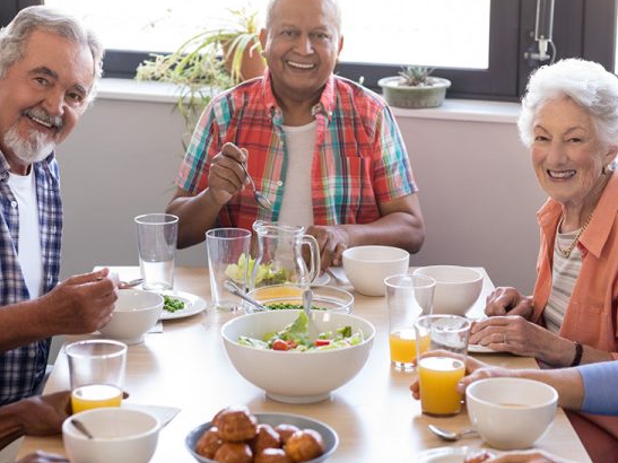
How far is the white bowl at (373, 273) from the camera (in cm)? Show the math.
Edges: (342, 268), (408, 268)
True size ≈ 14.3 cm
Apparent size = 408 - 342 = 66 px
Focal length ≈ 1210 px
Depth = focal length × true size / apparent size = 1210 × 14.3 / 66 = 262.2 cm
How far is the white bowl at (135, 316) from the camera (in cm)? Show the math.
Edges: (145, 289), (122, 342)
True size ≈ 10.9 cm
Apparent size = √((145 - 122)² + (342 - 289)²) = 58 px
Depth = focal length × true size / apparent size = 1210 × 10.9 / 58 = 227.4 cm
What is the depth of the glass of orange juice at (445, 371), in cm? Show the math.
Edges: (443, 315), (439, 416)
True size ≈ 16.5 cm
Apparent size = √((443 - 439)² + (416 - 315)²) = 101 px
Depth = focal length × true size / apparent size = 1210 × 16.5 / 101 = 197.7 cm
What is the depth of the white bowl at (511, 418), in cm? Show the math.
Edges: (465, 407), (558, 407)
True size ≈ 13.6 cm
Apparent size = 558 - 465 = 93 px
Depth = focal length × true size / apparent size = 1210 × 13.6 / 93 = 176.9 cm
